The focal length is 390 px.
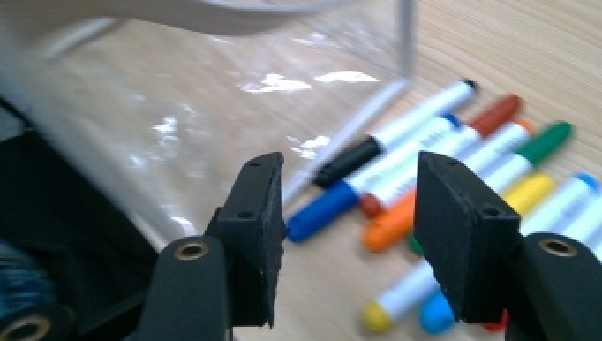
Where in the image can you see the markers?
(413, 145)

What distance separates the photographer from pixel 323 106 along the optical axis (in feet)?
0.903

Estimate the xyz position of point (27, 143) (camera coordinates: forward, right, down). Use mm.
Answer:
(361, -252, -25)

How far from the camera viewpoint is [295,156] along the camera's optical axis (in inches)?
10.07

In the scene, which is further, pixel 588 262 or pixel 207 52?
pixel 207 52

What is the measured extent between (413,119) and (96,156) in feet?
0.707

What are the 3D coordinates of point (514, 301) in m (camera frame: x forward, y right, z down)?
(0.067, 0.038, 0.023)

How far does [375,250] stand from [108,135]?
201 mm

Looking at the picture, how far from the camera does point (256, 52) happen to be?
12.23 inches

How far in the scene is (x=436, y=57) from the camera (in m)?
0.294

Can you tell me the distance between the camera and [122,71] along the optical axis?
0.312m

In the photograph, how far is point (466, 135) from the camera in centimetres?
23.8

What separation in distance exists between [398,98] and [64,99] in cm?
25.4

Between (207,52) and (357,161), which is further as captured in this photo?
(207,52)

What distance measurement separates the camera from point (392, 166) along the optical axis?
0.231 meters

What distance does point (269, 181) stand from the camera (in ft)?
0.289

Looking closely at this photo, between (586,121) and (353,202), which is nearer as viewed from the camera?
(353,202)

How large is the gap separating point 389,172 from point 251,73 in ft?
0.453
